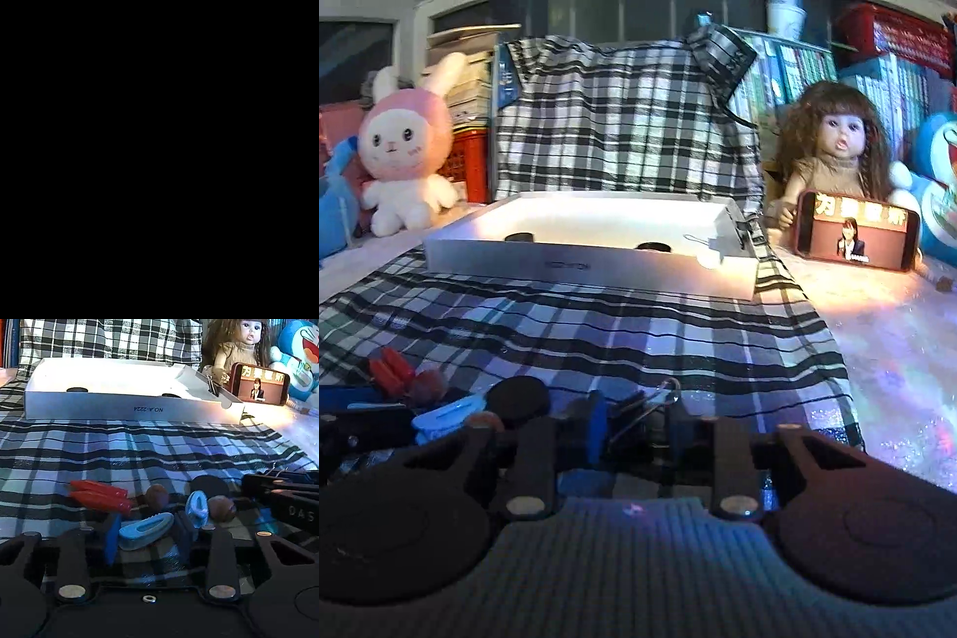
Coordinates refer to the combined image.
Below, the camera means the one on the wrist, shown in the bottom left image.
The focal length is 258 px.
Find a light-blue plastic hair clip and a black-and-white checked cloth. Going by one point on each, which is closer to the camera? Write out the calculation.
Light-blue plastic hair clip: pixel (146, 532), depth ≈ 15.3 cm
Black-and-white checked cloth: pixel (81, 459), depth ≈ 23.2 cm
Depths: 15.3 < 23.2
Closer: light-blue plastic hair clip
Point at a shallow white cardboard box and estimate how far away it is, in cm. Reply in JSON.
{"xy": [130, 407], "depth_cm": 30.8}
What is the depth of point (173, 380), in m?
0.521
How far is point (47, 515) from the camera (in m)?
0.168
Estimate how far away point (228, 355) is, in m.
0.540
